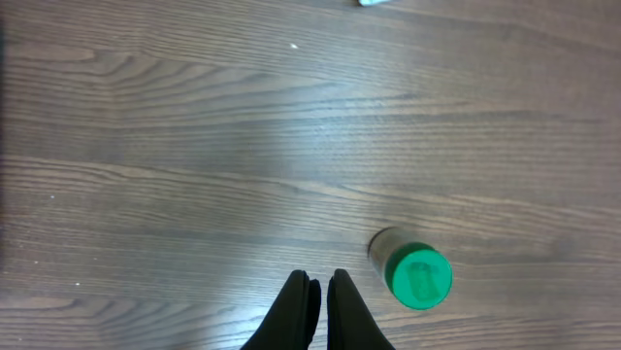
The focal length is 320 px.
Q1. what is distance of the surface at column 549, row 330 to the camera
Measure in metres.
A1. Close to 0.450 m.

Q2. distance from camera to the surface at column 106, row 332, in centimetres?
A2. Depth: 37.5 cm.

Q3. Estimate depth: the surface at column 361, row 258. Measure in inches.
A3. Roughly 15.9 in.

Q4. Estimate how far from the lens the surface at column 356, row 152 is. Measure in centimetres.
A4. It's about 38.6 cm away.

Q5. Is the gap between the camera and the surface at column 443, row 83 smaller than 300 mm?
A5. no

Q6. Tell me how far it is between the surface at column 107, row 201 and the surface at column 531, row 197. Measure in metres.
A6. Looks like 0.534 m.

